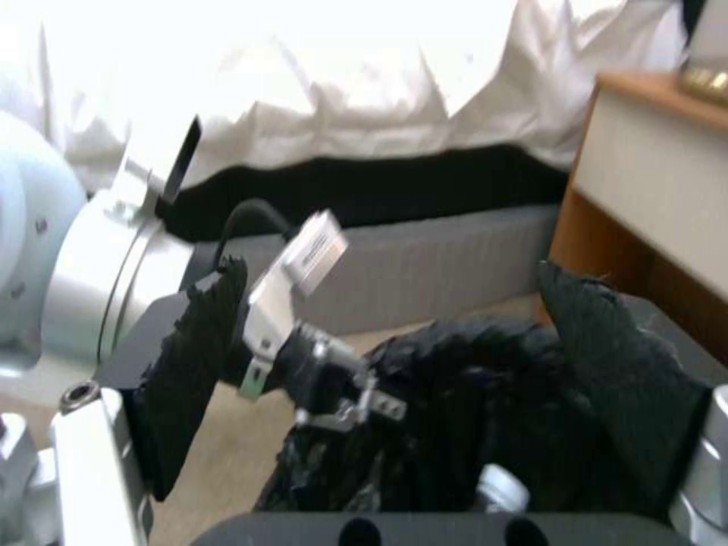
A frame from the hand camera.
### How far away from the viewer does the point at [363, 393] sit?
About 26.2 cm.

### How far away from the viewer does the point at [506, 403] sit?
About 29.5 cm.

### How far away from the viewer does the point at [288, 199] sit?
About 71.0 cm.

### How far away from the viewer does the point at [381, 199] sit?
About 76.4 cm.

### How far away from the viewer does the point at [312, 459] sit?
About 25.6 cm.

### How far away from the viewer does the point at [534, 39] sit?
About 57.9 cm.

